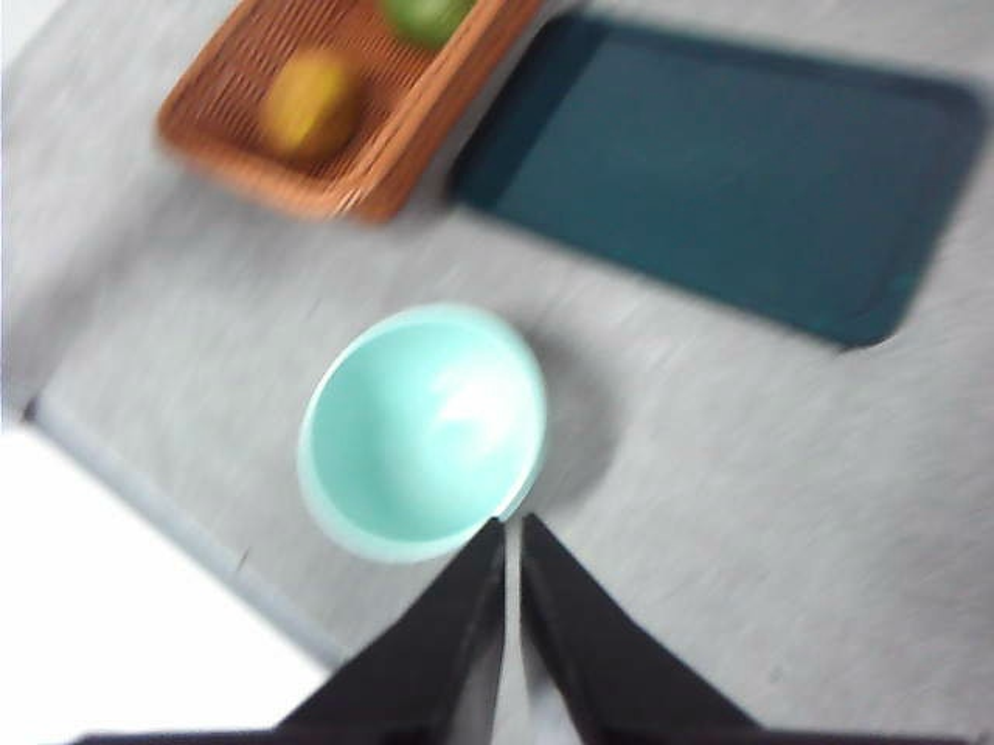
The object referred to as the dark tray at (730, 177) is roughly 0.271 metres long.
